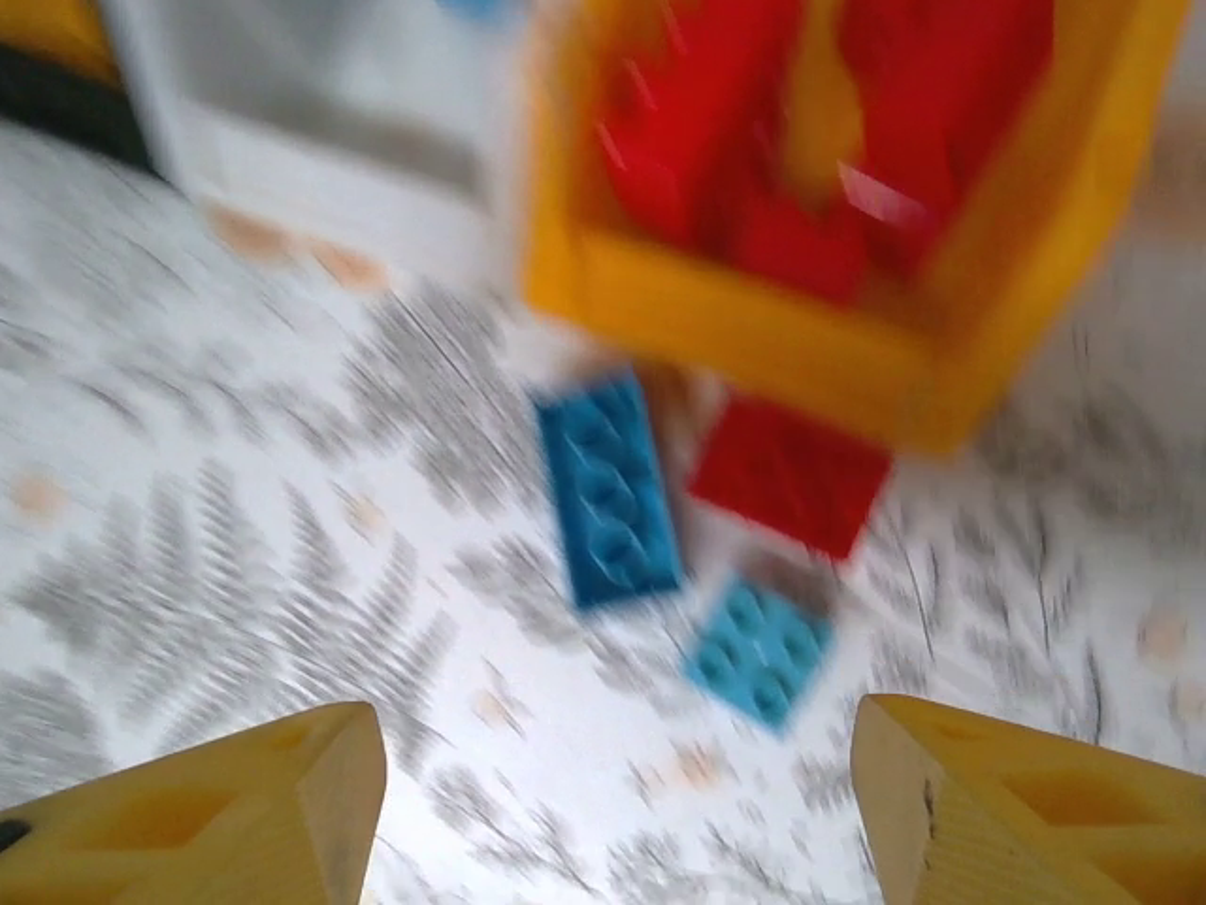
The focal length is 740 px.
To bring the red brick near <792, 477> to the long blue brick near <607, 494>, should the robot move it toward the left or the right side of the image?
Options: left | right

left

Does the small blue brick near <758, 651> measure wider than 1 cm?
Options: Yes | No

Yes

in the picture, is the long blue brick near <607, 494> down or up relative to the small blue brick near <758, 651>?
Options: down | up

up

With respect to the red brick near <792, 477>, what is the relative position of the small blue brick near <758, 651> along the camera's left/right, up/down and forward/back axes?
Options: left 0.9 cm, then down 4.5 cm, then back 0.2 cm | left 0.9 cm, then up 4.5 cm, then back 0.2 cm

left 0.9 cm, then down 4.5 cm, then back 0.2 cm

